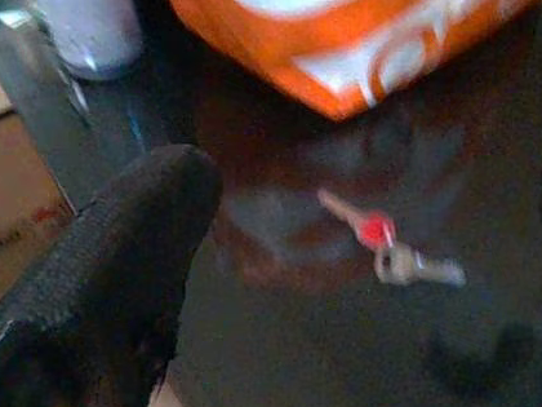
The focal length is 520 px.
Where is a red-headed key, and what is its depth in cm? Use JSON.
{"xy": [373, 228], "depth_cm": 29.8}
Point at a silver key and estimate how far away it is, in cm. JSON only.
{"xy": [399, 264], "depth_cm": 28.3}
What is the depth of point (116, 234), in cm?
6.5
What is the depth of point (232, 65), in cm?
38.7
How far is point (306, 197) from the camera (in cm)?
31.4
